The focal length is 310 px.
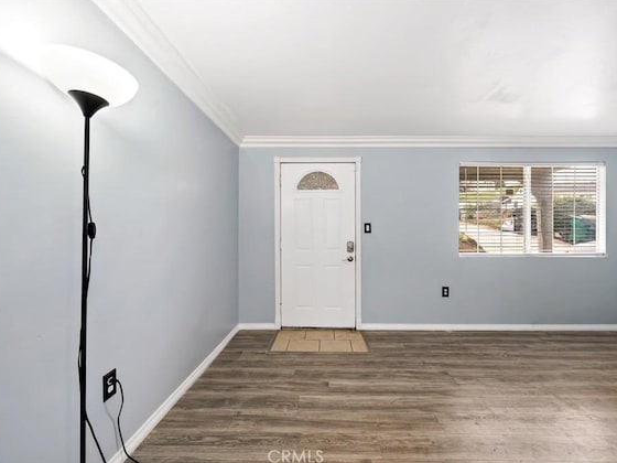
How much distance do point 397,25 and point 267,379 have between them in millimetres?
2591

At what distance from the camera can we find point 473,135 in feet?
11.3

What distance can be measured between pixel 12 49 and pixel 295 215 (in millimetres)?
2827

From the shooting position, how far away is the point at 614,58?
6.15ft

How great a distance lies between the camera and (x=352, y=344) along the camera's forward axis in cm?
322

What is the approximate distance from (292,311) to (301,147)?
6.55 ft

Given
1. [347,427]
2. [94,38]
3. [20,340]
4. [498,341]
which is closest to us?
[20,340]

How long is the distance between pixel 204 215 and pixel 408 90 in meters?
1.97

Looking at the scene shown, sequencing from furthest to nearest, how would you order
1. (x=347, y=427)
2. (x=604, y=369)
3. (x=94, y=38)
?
(x=604, y=369)
(x=347, y=427)
(x=94, y=38)

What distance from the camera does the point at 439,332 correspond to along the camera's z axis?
3548 mm

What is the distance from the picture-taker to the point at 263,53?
189cm

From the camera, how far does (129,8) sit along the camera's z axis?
1.51 m

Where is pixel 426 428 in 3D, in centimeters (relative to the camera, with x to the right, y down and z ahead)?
(73, 121, 185)

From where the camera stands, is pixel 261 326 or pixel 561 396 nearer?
pixel 561 396

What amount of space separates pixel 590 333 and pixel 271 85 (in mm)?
4389

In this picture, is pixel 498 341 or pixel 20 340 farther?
pixel 498 341

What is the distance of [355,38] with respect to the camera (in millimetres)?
1714

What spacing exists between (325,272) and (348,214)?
2.51ft

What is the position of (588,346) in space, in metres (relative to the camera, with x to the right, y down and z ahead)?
(2.92, 1.20, 3.08)

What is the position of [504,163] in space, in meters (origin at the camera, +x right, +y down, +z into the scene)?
(2.36, -0.82, 3.60)

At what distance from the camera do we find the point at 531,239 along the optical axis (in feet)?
11.9

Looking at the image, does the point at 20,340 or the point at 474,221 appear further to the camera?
the point at 474,221

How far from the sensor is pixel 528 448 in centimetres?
169
